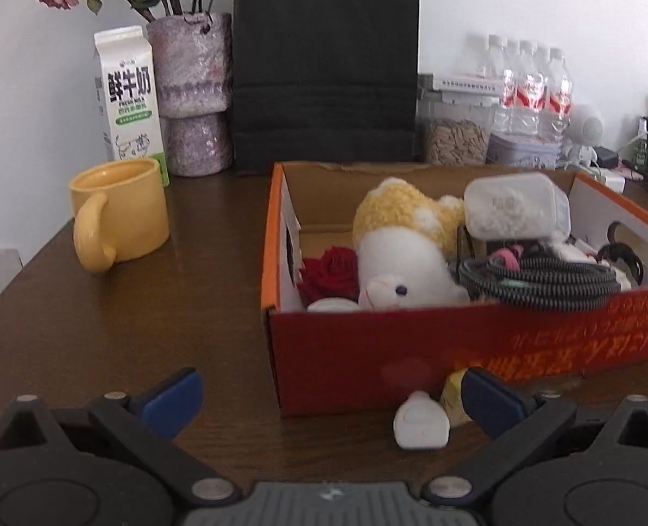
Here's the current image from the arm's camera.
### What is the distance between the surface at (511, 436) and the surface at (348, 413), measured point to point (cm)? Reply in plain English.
A straight line from the surface at (511, 436) to the surface at (348, 413) would be 14.4 cm long.

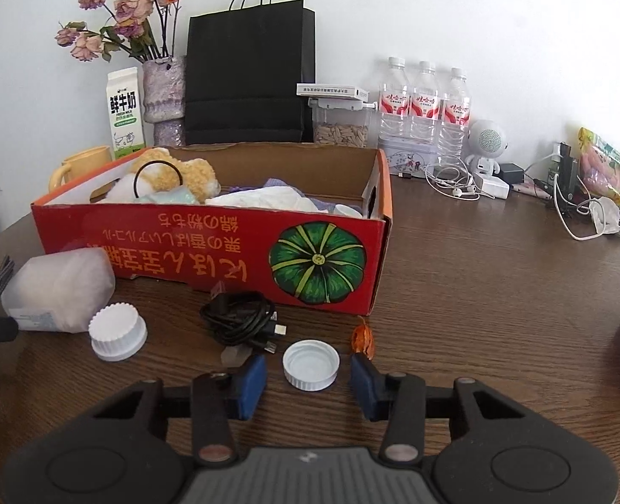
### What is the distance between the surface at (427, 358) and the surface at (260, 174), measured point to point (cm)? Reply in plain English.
A straight line from the surface at (427, 358) to the surface at (260, 174) would be 31.6 cm long.

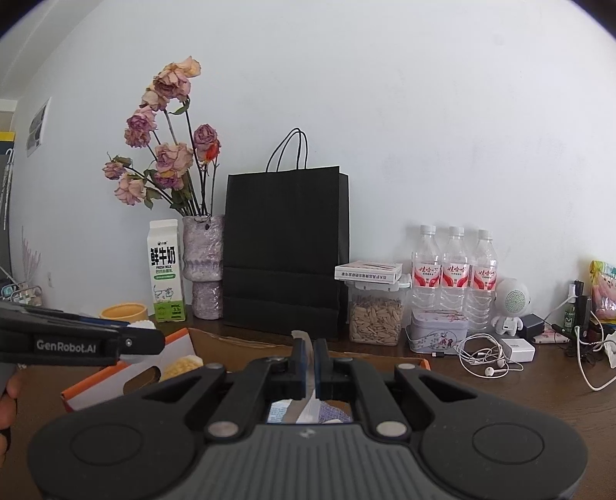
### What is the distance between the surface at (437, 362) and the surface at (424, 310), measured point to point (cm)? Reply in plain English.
A straight line from the surface at (437, 362) to the surface at (424, 310) would be 11.9 cm long.

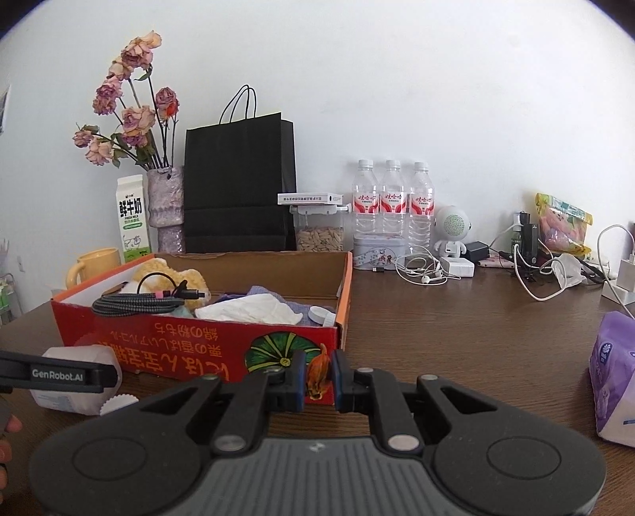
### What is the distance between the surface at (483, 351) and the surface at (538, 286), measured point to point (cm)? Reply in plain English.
A straight line from the surface at (483, 351) to the surface at (538, 286) would be 32.5 cm long.

